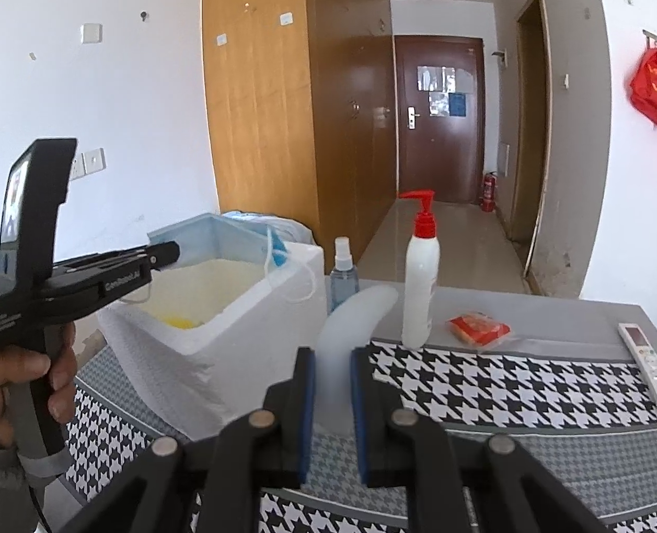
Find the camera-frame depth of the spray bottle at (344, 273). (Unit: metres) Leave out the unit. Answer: 0.423
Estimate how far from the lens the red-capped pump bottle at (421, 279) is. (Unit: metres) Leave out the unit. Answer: 0.354
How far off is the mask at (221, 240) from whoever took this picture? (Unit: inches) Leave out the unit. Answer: 11.3
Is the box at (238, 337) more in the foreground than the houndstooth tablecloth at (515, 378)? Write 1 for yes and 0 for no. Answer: 1
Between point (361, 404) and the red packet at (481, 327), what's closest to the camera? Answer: point (361, 404)
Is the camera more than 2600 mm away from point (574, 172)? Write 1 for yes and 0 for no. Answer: 0
